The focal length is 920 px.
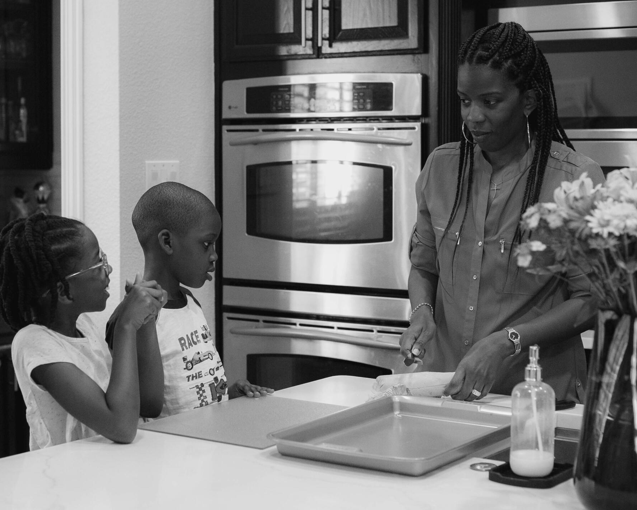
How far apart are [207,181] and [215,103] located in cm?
26

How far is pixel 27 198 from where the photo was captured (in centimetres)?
382

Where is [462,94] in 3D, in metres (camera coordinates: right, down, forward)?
(0.28, -0.31, 1.76)

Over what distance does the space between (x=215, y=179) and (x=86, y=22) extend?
652 mm

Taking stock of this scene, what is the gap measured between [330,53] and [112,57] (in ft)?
2.18

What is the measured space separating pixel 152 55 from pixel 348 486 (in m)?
1.99

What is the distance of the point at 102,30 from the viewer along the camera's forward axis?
2.75 meters

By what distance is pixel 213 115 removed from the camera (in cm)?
309

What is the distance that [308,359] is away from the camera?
9.64 feet

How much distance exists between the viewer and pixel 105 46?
108 inches

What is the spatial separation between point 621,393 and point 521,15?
1.89m

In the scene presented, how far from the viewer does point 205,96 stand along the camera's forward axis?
3057 mm

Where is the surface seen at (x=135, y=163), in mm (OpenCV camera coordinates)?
(-556, -277, 2791)

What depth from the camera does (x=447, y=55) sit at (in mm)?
2662

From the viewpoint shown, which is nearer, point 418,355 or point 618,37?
point 418,355

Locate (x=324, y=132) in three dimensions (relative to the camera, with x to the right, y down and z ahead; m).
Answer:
(0.02, -0.38, 2.83)

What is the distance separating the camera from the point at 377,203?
2.77m

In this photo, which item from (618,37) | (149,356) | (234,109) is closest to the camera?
(149,356)

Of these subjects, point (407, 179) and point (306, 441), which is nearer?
point (306, 441)

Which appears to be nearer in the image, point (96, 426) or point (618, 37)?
point (96, 426)

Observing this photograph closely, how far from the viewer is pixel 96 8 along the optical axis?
9.04ft

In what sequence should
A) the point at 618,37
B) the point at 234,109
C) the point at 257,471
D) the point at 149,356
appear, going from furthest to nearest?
1. the point at 234,109
2. the point at 618,37
3. the point at 149,356
4. the point at 257,471

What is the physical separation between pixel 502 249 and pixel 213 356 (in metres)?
0.60
